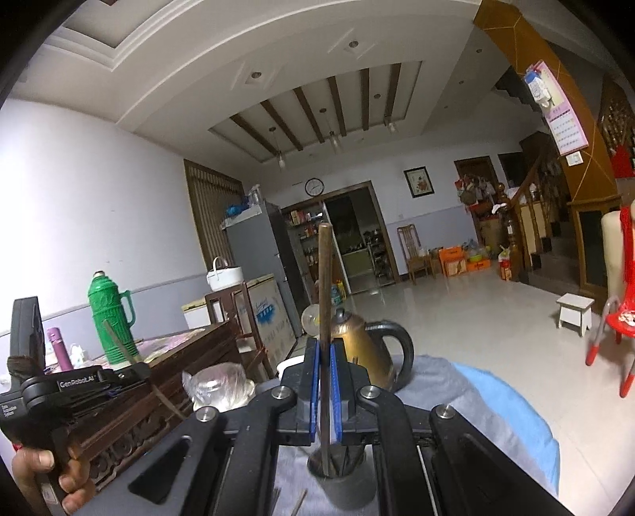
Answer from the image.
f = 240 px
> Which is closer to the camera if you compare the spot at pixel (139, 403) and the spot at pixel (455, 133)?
the spot at pixel (139, 403)
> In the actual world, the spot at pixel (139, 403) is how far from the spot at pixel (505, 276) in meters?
3.56 m
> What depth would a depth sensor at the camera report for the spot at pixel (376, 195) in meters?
4.44 m
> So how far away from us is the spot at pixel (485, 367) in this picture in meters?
1.24 m
